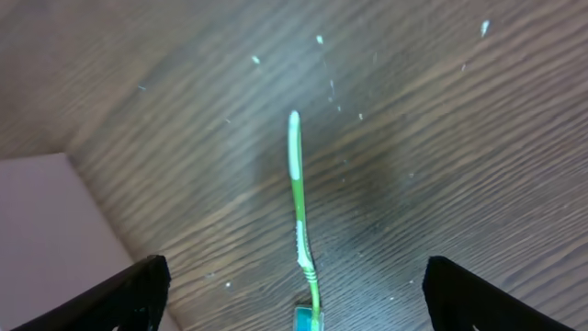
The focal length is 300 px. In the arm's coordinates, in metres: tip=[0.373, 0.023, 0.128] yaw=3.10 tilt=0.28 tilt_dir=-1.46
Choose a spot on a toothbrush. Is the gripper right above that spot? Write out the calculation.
Toothbrush: pixel (295, 141)
Spot straight below the gripper: (300, 184)
Offset right in the image ≈ -0.004 m
Offset up in the image ≈ 0.033 m
Image right, in the arm's axes = (cos(yaw), sin(yaw)) = (cos(3.10), sin(3.10)) = (-0.999, 0.042)
Image up, in the arm's axes = (-sin(yaw), cos(yaw)) = (-0.042, -0.999)
Move = offset right * image right + offset up * image up = -0.004 * (-0.999, 0.042) + 0.033 * (-0.042, -0.999) = (0.003, -0.033) m
Goal = tip + move = (0.373, 0.023) + (0.003, -0.033) = (0.376, -0.010) m
Length of the move = sqrt(0.003^2 + (-0.033)^2) = 0.033 m
Lined up (within 0.02 m)? 0.033 >= 0.02, so no
